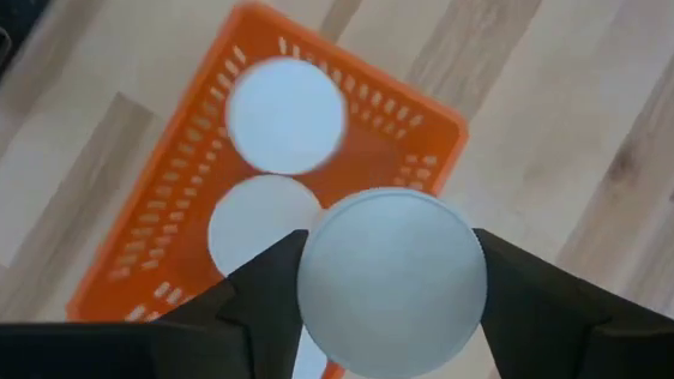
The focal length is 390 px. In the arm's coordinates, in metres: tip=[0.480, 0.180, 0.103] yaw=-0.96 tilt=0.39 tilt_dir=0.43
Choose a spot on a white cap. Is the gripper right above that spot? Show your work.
White cap: at (389, 283)
Spot straight below the gripper: (387, 243)
Error right in the image ≈ -0.002 m
Error up in the image ≈ -0.007 m
Image right, in the arm's axes = (cos(yaw), sin(yaw)) = (cos(-0.96), sin(-0.96)) = (0.574, -0.819)
Image up, in the arm's axes = (-sin(yaw), cos(yaw)) = (0.819, 0.574)
Move = error right × image right + error up × image up = -0.002 × (0.574, -0.819) + (-0.007) × (0.819, 0.574) = (-0.007, -0.002) m
Goal = tip + move = (0.480, 0.180) + (-0.007, -0.002) = (0.473, 0.178) m
Distance to move = √((-0.007)² + (-0.002)²) = 0.007 m
Lined up (within 0.02 m)? 0.007 < 0.02, so yes
